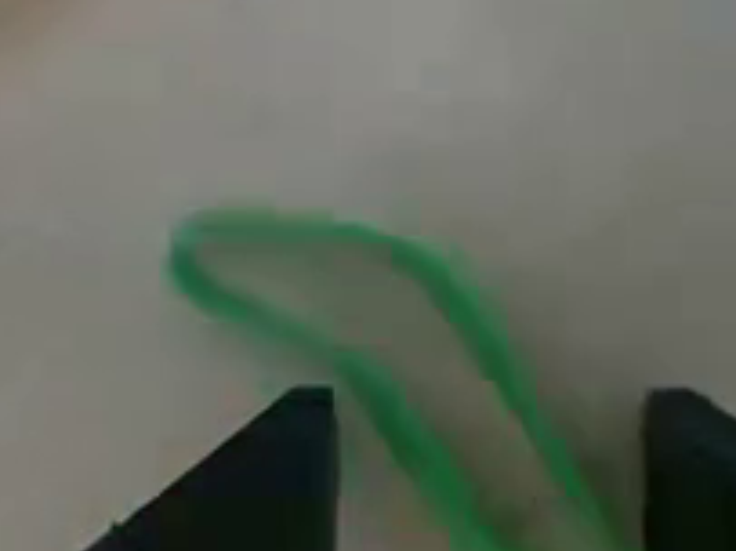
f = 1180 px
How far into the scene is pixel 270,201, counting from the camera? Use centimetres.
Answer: The z-distance from the camera to pixel 270,201 is 11.2 centimetres.
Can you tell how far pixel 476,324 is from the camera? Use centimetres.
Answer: Pixel 476,324 has a depth from the camera of 11.0 centimetres.
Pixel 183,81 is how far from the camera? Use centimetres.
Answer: The z-distance from the camera to pixel 183,81 is 11.2 centimetres.
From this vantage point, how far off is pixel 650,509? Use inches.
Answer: Seen from the camera, pixel 650,509 lies at a depth of 3.8 inches.
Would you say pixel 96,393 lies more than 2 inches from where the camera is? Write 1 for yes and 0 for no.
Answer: 1
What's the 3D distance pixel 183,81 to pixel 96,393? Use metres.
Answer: The actual distance between pixel 183,81 and pixel 96,393 is close to 0.031 metres.
